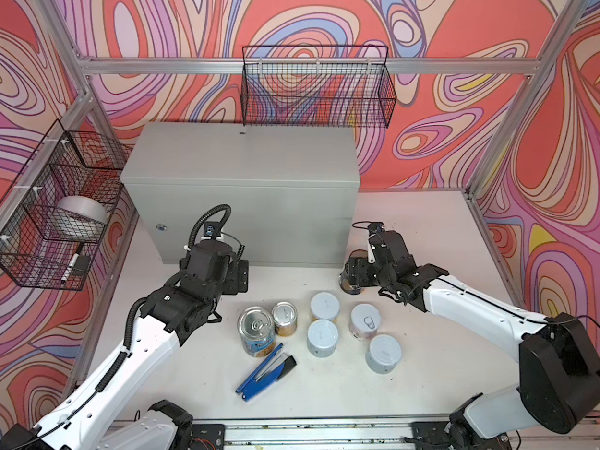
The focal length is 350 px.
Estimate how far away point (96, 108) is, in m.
0.98
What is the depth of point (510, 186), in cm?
108.5
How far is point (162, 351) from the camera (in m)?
0.49
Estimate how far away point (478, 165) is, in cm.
123.2
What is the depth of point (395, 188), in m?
1.28
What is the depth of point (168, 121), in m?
1.06
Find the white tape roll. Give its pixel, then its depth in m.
(74, 216), 0.704 m
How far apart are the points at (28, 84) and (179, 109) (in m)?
0.37
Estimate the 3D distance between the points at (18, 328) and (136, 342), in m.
0.43
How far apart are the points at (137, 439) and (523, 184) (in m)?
1.13
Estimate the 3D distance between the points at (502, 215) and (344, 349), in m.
0.69
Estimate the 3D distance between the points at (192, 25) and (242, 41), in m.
0.13
